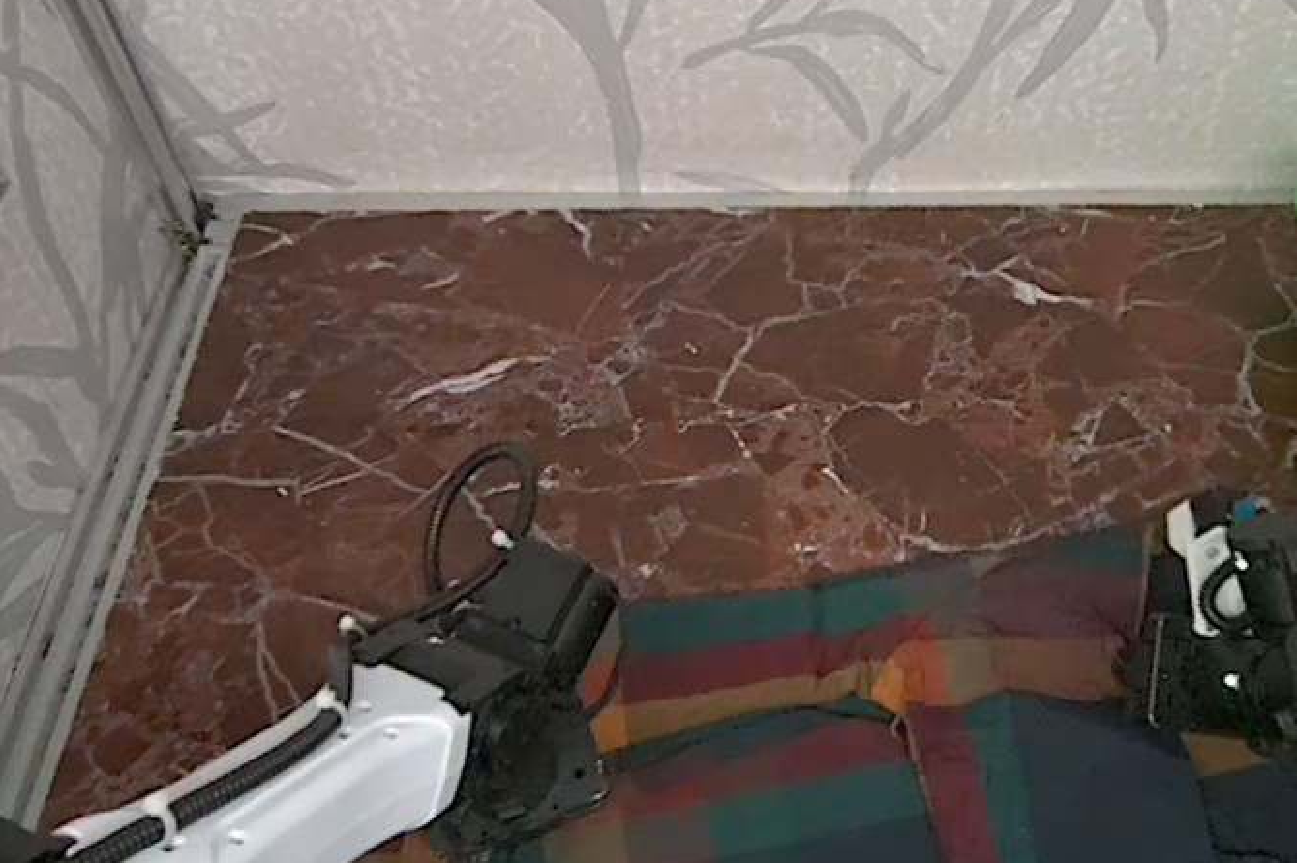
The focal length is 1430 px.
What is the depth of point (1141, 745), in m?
0.908
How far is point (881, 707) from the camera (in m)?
0.918
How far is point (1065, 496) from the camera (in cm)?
106.3
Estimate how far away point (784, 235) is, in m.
1.233
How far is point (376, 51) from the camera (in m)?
1.172
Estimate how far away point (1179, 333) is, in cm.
116.0
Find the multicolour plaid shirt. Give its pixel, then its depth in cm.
(833, 782), 88.0 cm
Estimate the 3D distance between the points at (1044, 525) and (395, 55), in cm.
64.7
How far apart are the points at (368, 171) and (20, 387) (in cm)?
34.7
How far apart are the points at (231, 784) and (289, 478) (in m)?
0.575
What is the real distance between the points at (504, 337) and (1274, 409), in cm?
61.6
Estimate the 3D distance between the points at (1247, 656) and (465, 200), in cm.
79.1
